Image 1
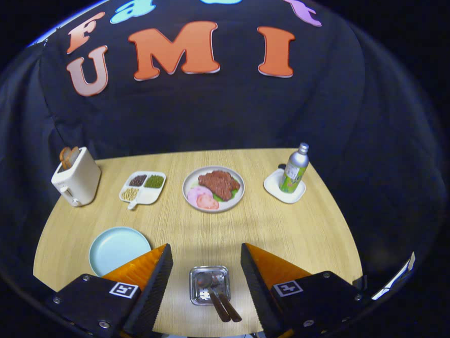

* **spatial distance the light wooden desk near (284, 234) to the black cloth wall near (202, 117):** 0.63 metres
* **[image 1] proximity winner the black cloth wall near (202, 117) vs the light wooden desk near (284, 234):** The light wooden desk
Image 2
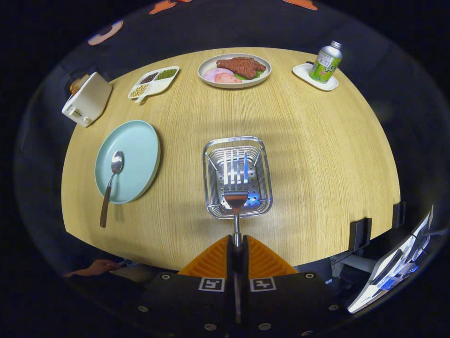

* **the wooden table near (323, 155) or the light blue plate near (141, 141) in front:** The wooden table
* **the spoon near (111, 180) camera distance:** 0.30 metres
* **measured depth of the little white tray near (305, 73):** 0.34 metres
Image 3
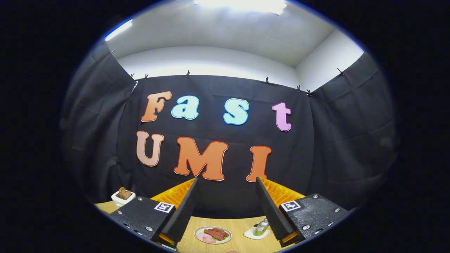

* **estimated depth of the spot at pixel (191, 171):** 0.74 metres
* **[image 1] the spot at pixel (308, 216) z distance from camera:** 0.47 metres
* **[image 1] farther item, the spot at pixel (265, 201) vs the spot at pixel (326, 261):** The spot at pixel (265, 201)
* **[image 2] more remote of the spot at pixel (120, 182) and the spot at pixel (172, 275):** The spot at pixel (120, 182)
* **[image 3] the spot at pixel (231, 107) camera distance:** 0.89 metres
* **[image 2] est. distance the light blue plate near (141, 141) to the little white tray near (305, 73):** 0.51 metres
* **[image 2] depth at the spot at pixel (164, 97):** 0.37 metres
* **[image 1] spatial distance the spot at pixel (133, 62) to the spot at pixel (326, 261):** 1.07 metres
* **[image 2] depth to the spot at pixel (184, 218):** 0.27 metres
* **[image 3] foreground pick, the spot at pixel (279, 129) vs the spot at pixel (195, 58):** The spot at pixel (279, 129)
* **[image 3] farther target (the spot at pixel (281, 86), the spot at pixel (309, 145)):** The spot at pixel (281, 86)
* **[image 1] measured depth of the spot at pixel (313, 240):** 0.39 metres
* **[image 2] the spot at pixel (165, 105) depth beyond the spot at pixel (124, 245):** 0.09 metres
